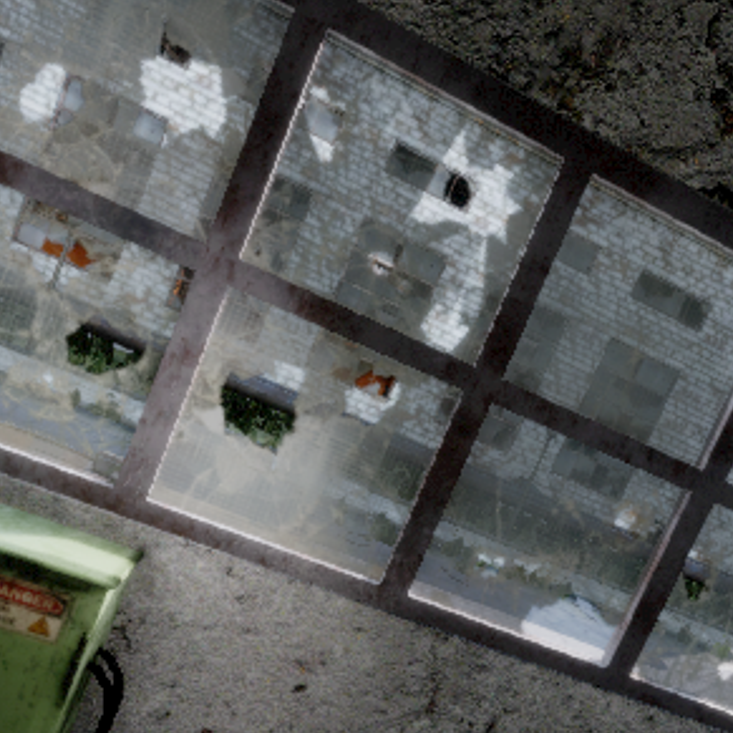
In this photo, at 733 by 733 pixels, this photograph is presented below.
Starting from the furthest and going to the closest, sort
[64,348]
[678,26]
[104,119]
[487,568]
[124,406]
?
1. [104,119]
2. [64,348]
3. [124,406]
4. [487,568]
5. [678,26]

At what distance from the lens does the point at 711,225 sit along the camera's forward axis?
3892 millimetres

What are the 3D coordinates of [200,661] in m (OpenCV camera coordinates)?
(-0.79, 1.45, 3.98)

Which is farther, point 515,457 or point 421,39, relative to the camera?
point 515,457

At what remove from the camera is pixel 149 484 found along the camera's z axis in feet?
13.0

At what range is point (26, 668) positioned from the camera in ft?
11.5

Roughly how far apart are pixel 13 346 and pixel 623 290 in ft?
59.1

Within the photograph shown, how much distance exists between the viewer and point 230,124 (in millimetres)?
27232

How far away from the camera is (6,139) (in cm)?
2733

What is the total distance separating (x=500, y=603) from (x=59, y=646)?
42.1 feet

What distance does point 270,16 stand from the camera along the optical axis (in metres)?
27.1

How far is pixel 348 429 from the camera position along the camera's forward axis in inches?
911

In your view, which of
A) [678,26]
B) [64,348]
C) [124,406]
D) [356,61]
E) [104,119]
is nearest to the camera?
[678,26]

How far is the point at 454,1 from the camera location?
12.5 feet

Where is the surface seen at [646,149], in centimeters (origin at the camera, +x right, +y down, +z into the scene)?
(134, -100, 384)

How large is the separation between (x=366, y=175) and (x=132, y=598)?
2431cm

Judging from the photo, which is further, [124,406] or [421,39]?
[124,406]

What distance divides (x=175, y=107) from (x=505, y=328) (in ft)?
82.3

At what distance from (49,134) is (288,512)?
54.0 ft

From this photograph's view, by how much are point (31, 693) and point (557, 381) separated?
83.0 feet

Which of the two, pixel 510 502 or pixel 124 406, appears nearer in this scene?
pixel 124 406

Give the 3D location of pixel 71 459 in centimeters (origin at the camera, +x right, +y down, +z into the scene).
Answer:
(-458, 165, 1418)

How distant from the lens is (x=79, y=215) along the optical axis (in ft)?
12.9
